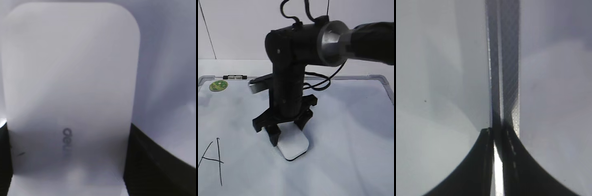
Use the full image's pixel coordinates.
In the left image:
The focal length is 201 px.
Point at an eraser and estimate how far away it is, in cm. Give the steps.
Position in the image: (70, 73)
Endpoints: (5, 99), (133, 99)
Size in the image = 133 − 5 = 128 px
Real size ≈ 6.2 cm
Distance = focal length × real size ÷ size in the image = 201 × 6.2 ÷ 128 = 9.7 cm
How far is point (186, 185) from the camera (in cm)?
6.1
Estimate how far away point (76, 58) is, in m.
0.093
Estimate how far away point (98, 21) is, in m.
0.088
